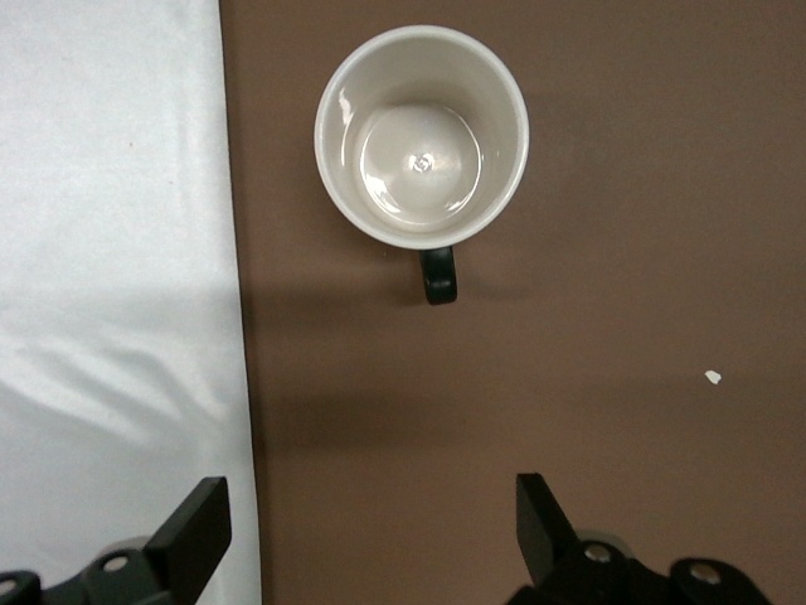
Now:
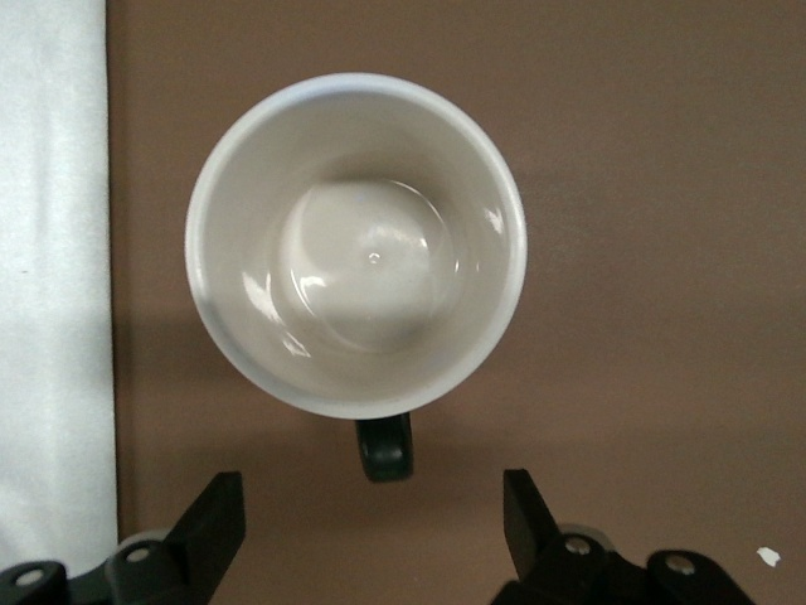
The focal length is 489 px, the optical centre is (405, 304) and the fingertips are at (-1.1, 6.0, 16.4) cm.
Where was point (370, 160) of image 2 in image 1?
[421, 89]
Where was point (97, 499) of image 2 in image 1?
[232, 340]
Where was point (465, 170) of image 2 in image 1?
[489, 90]
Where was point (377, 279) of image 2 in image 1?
[423, 177]
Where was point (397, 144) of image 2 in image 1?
[443, 76]
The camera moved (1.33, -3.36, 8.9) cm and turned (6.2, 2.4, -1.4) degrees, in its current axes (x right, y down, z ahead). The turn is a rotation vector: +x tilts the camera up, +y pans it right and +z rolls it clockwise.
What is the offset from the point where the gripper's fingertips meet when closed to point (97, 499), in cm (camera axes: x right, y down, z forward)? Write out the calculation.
Match in image 1: (232, 340)
Lens distortion: small
Without the rotation = (232, 340) rotated by (-6.2, -2.4, 1.4) degrees = (205, 390)
Disparity in y = 390 − 499 = -109 px
Pixels from centre = 390 − 304 = 86 px
Depth = (focal length × move down − pixels from centre × move ahead) ÷ disparity = (489 × (-3.36) − 86 × 8.9) ÷ (-109) = (-1643.04 − 765.4) ÷ (-109) = -2408.44 ÷ (-109) = 22.1 cm
Right of the camera ≈ -14.2 cm
Down from the camera ≈ 8.9 cm
Offset = (right, down, depth) − fingertips = (-14.2, 8.9, 22.1) − (-1.1, 6.0, 16.4) = (-13.1, 2.9, 5.7) cm
If I closed now, would that point be between the fingertips? no
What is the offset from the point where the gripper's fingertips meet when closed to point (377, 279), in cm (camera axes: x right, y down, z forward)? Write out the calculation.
Match in image 1: (423, 177)
Lens distortion: small
Without the rotation = (423, 177) rotated by (-6.2, -2.4, 1.4) degrees = (405, 232)
Disparity in y = 232 − 279 = -47 px
Pixels from centre = 232 − 304 = -72 px
Depth = (focal length × move down − pixels from centre × move ahead) ÷ disparity = (489 × (-3.36) − (-72) × 8.9) ÷ (-47) = (-1643.04 − (-640.8)) ÷ (-47) = -1002.24 ÷ (-47) = 21.3 cm
Right of the camera = (x − centre x) × depth ÷ focal length = (377 − 405) × 21.3 ÷ 489 = -1.2 cm
Down from the camera = (y − centre y) × depth ÷ focal length = (279 − 304) × 21.3 ÷ 489 = -1.1 cm
Offset = (right, down, depth) − fingertips = (-1.2, -1.1, 21.3) − (-1.1, 6.0, 16.4) = (-0.1, -7.1, 4.9) cm
If I closed now, would that point be between the fingertips? no
